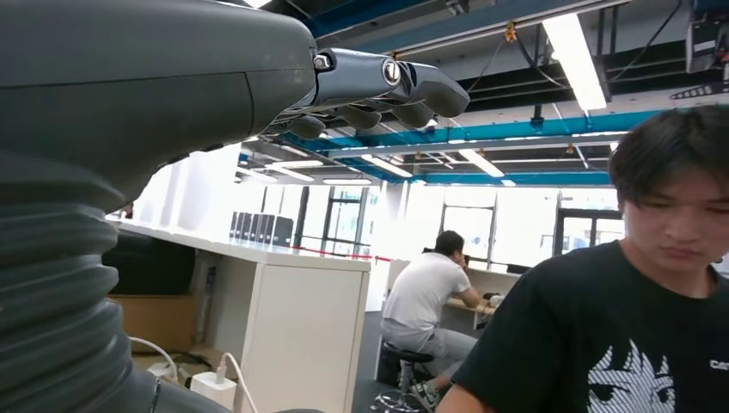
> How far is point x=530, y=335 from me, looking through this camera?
About 57 centimetres
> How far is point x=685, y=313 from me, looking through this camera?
About 55 centimetres
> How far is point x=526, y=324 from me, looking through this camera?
About 58 centimetres
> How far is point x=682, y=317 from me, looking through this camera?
About 55 centimetres
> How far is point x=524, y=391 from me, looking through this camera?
About 55 centimetres
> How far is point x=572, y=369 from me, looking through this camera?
About 56 centimetres
